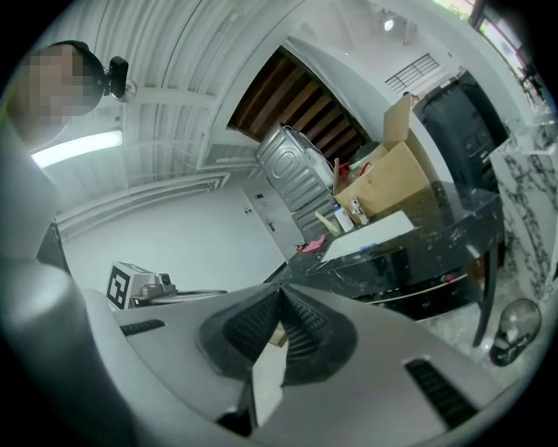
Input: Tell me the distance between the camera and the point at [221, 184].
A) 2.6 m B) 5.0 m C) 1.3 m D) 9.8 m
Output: A) 2.6 m
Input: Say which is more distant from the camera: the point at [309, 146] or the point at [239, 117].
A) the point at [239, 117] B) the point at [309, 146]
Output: A) the point at [239, 117]
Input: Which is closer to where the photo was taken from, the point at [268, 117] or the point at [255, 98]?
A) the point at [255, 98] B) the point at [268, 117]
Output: A) the point at [255, 98]
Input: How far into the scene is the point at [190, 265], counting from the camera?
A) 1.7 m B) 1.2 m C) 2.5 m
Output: A) 1.7 m
